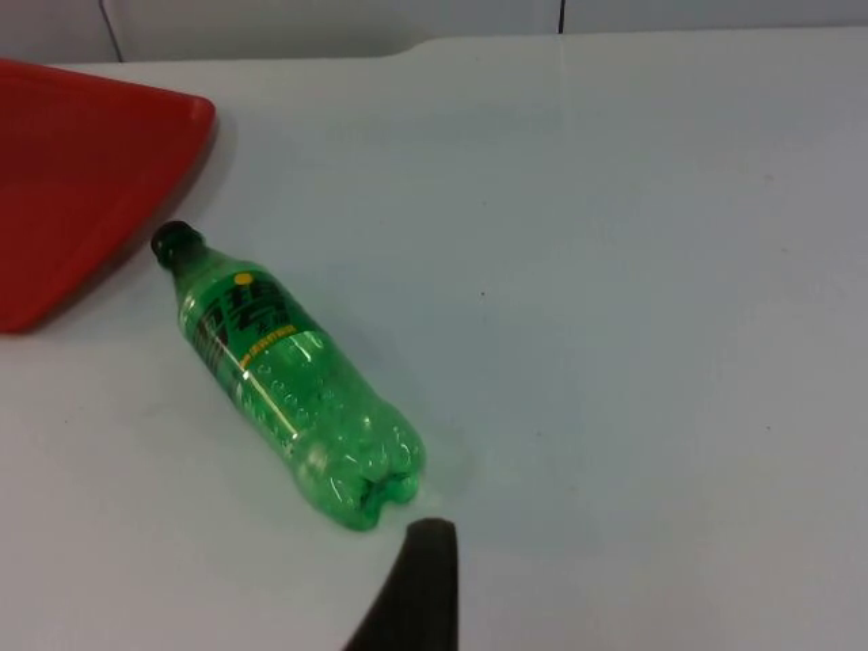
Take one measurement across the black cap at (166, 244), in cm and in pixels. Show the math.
True size ≈ 2.8 cm
Edges: (154, 254), (190, 228)
Size in pixels = sqrt((190 - 154)^2 + (254 - 228)^2) = 44 px
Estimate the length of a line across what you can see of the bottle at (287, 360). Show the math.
True size ≈ 6.2 cm
Edges: (237, 407), (321, 330)
Size in pixels = sqrt((321 - 237)^2 + (407 - 330)^2) = 114 px
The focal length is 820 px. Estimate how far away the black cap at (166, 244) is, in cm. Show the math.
Distance from the camera = focal length * true size / size in pixels = 820 * 2.8 / 44 = 52.2 cm
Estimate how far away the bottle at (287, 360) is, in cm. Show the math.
Distance from the camera = focal length * true size / size in pixels = 820 * 6.2 / 114 = 44.6 cm
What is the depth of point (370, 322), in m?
0.521
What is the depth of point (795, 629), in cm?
38.6
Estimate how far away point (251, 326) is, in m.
0.449
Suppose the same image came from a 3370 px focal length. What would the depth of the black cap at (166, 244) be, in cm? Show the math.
Distance from the camera = focal length * true size / size in pixels = 3370 * 2.8 / 44 = 214.5 cm
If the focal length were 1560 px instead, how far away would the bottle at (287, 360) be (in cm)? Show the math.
Distance from the camera = focal length * true size / size in pixels = 1560 * 6.2 / 114 = 84.8 cm
